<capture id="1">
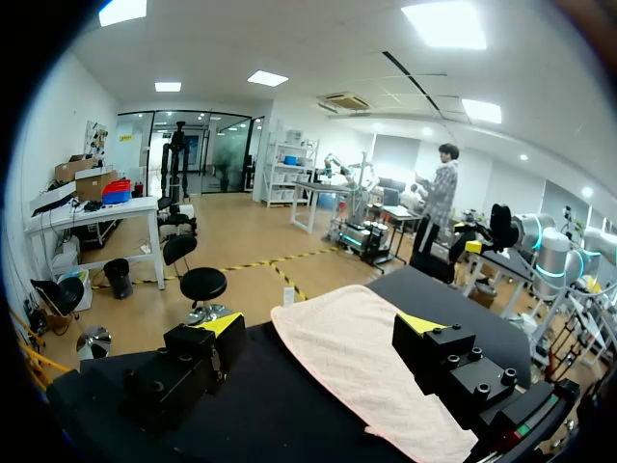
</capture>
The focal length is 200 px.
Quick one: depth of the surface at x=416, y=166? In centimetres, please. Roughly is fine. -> around 426 centimetres
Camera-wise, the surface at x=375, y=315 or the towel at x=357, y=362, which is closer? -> the towel at x=357, y=362
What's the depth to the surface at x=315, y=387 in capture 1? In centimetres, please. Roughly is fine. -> around 29 centimetres
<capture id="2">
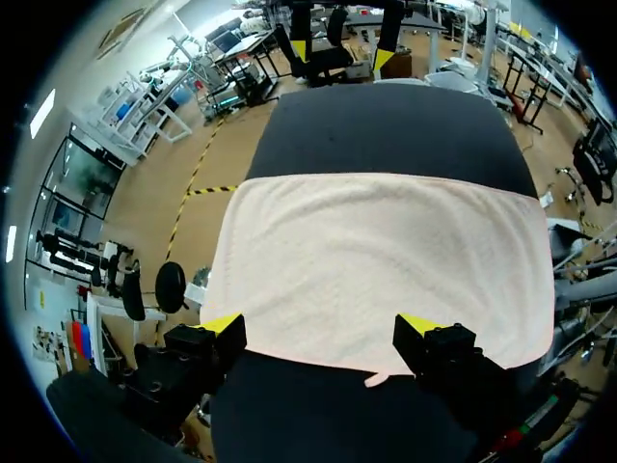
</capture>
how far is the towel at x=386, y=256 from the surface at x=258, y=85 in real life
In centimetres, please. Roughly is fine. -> around 243 centimetres
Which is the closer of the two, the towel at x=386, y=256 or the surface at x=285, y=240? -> the towel at x=386, y=256
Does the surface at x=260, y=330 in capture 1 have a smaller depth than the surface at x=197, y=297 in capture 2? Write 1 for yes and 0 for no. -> 0
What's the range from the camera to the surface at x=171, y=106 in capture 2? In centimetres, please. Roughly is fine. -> around 254 centimetres
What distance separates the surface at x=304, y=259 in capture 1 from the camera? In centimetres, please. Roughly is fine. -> around 228 centimetres
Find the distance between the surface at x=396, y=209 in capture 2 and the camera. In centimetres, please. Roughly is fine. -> around 32 centimetres
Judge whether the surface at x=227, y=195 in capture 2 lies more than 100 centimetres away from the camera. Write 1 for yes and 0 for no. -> 1
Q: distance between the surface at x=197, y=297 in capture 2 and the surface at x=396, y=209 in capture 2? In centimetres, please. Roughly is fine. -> around 40 centimetres
